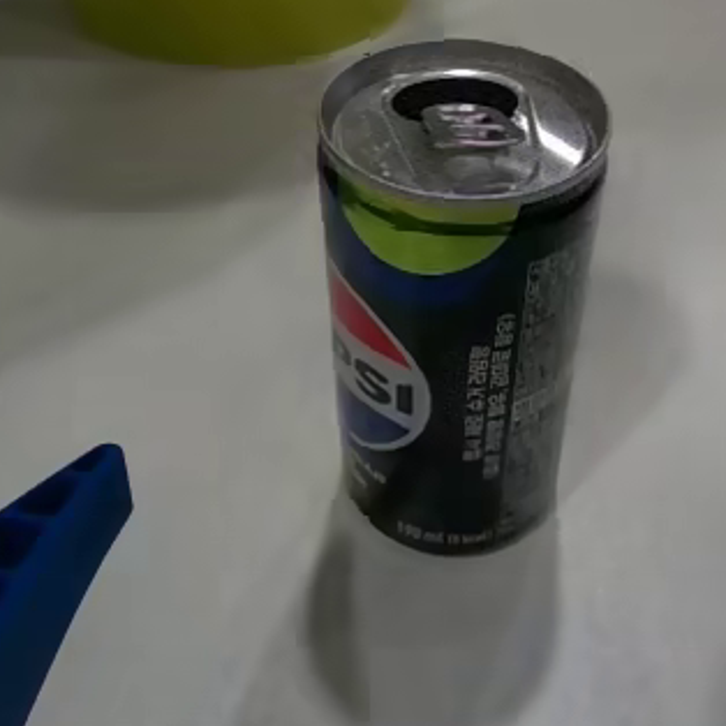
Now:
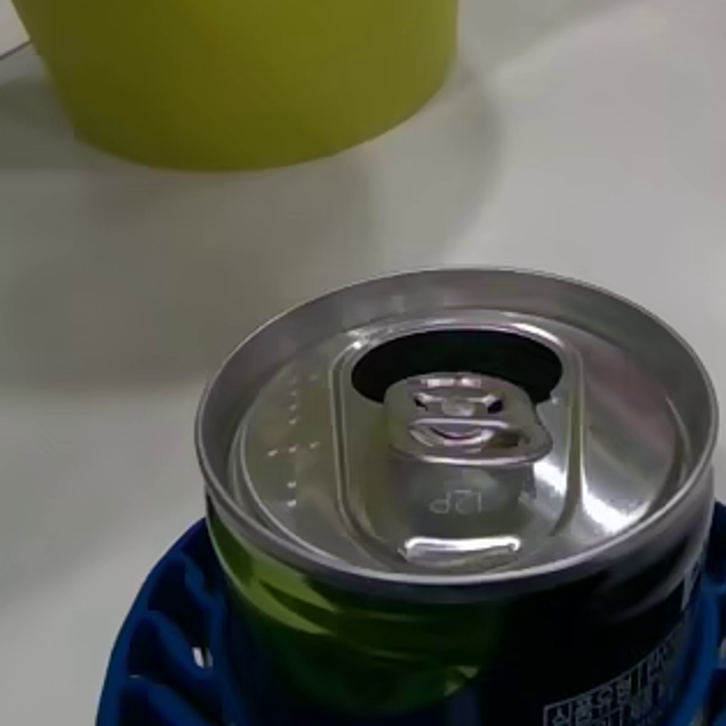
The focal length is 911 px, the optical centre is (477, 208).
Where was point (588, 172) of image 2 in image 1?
hidden
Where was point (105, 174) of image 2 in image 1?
[112, 65]
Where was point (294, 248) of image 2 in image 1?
[277, 123]
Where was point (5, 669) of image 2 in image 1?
[57, 387]
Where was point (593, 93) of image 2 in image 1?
[527, 24]
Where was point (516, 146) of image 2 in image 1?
hidden
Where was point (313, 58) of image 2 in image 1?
out of view
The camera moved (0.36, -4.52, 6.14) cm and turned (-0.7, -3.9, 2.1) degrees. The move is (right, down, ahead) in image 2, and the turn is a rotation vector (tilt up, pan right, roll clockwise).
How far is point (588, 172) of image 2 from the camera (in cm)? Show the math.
Match in image 1: hidden, so can't triangulate
Depth ≈ 29.9 cm
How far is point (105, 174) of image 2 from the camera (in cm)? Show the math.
Match in image 1: (112, 65)
Lens distortion: small
With the camera's turn undone = (112, 65) rotated by (0.7, 3.9, -2.1) degrees = (177, 69)
Disparity in y = 69 − 174 = -105 px
Pixels from centre = 69 − 208 = -139 px
Depth = (focal length × move down − pixels from centre × move ahead) ÷ disparity = (911 × (-4.52) − (-139) × 6.14) ÷ (-105) = (-4117.72 − (-853.46)) ÷ (-105) = -3264.26 ÷ (-105) = 31.1 cm
